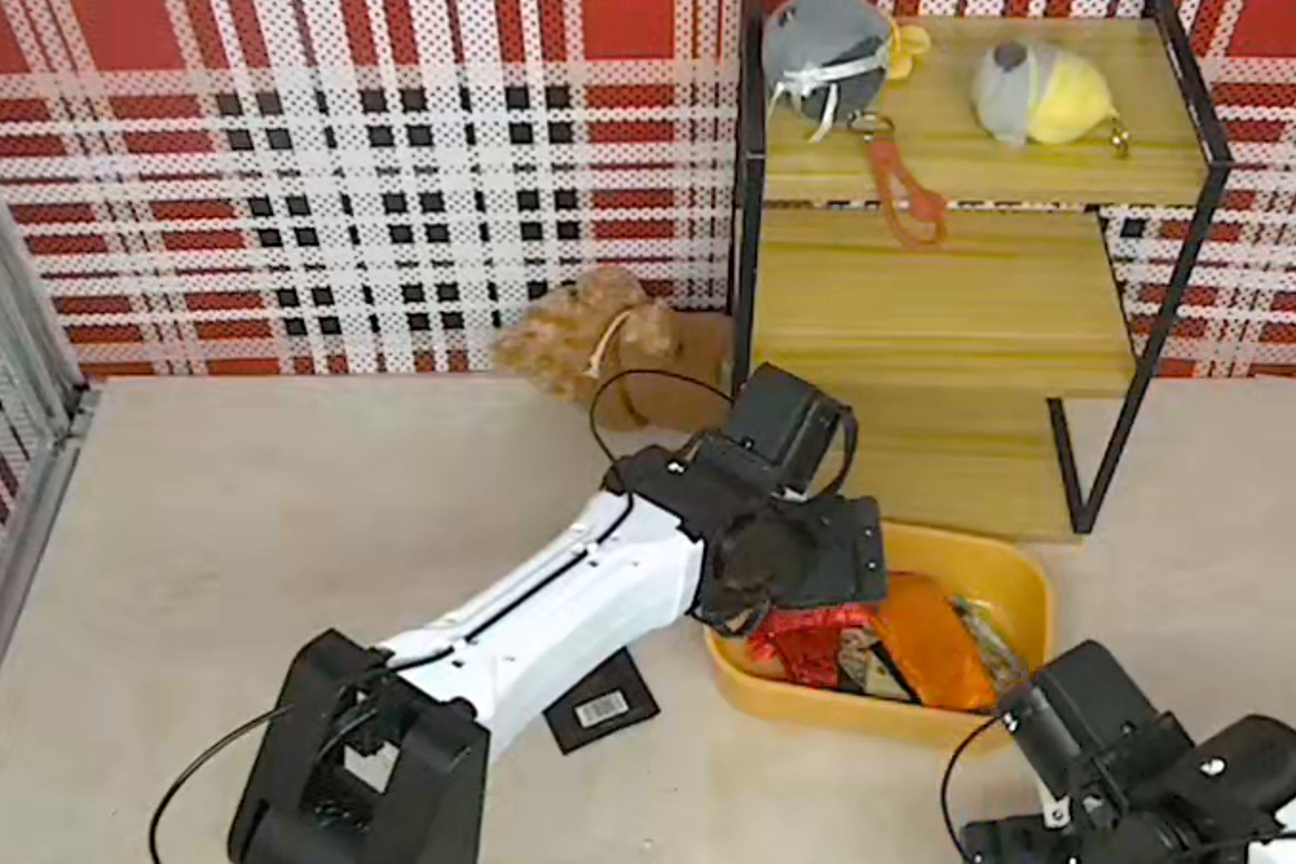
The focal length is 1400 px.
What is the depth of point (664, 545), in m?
0.688
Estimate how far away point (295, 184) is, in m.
1.139
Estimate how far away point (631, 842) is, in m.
0.964
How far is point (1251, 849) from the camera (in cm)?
57.3
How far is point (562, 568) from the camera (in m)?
0.659
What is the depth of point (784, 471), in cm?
77.8
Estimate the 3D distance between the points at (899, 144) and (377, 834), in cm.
55.5
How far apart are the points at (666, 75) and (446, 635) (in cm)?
60.3
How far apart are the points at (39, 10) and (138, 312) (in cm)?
29.8
